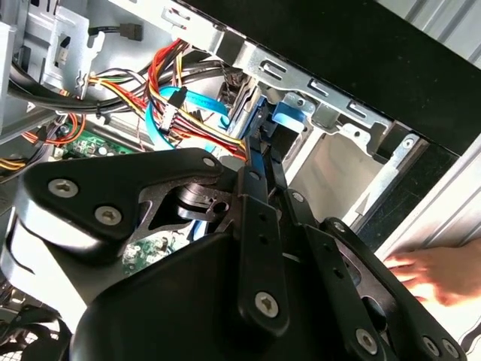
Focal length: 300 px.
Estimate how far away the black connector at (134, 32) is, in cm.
26.2
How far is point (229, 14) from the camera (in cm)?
11.9
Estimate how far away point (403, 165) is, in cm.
15.4
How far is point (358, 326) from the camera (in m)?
0.070
